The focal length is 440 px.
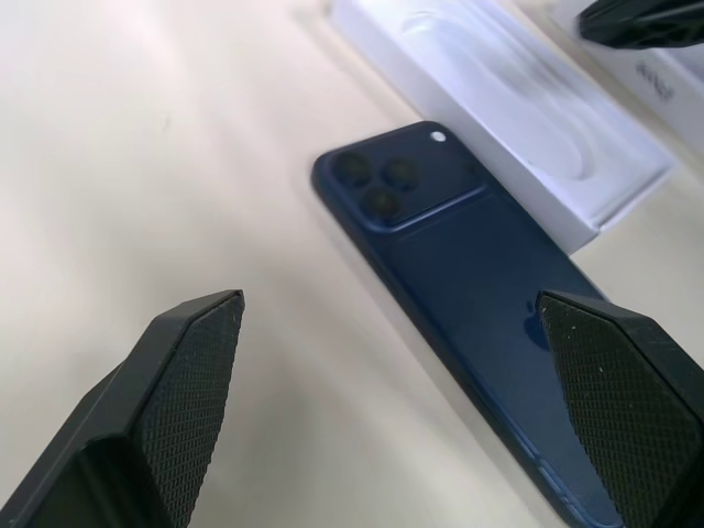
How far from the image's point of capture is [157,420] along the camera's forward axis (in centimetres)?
6.1

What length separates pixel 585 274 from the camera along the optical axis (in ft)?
0.604

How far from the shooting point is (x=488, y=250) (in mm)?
171

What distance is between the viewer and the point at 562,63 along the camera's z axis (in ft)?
0.858

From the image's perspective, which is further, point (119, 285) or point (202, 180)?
point (202, 180)

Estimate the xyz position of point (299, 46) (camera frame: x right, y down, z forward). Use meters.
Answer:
(-0.026, -0.108, 0.210)

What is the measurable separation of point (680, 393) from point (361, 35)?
0.220 meters

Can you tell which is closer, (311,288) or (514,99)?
(311,288)

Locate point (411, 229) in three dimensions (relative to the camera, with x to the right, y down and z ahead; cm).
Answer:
(2.3, -1.4, 16.6)

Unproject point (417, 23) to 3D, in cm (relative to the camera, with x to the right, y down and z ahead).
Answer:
(3.6, -13.5, 23.7)

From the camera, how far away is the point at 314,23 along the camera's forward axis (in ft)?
0.725

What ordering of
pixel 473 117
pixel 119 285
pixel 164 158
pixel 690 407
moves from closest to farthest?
pixel 690 407
pixel 119 285
pixel 164 158
pixel 473 117

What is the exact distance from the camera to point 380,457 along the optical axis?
0.126 meters

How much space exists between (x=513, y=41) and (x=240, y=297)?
0.820 feet

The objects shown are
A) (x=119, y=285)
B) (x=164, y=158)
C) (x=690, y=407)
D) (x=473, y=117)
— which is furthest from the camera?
(x=473, y=117)

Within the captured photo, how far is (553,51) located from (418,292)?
21.1cm

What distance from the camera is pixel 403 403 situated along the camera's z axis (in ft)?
0.447

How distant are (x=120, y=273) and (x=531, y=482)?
14.3cm

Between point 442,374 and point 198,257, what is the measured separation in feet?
0.294

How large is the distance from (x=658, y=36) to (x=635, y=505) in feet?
0.680

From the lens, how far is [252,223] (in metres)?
0.154

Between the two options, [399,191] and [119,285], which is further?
[399,191]

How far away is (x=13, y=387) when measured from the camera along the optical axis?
0.357 ft
